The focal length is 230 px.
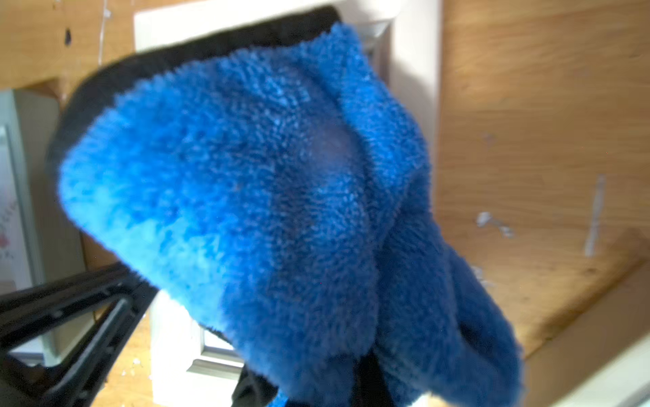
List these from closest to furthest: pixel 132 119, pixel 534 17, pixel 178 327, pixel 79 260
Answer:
pixel 132 119
pixel 534 17
pixel 178 327
pixel 79 260

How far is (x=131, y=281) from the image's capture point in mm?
108

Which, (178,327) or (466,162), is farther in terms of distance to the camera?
(178,327)

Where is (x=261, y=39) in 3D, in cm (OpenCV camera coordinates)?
(-1.8, -4.2, 6.3)

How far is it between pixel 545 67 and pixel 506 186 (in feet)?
0.156

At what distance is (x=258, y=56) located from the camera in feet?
0.192

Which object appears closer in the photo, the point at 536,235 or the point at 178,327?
the point at 536,235

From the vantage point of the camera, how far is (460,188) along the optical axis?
104 mm

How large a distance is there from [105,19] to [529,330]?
10.93 inches

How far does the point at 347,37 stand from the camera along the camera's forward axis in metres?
0.074

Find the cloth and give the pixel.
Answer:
(263, 193)

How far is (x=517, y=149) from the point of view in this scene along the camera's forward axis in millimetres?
99

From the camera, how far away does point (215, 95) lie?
5.3 cm

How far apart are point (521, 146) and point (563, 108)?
0.79 inches

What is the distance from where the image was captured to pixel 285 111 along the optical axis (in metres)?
0.059

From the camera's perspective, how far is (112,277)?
0.338ft

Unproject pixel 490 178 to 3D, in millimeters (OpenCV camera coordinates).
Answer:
(74, -10, 101)

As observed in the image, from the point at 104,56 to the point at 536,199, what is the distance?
0.808 feet
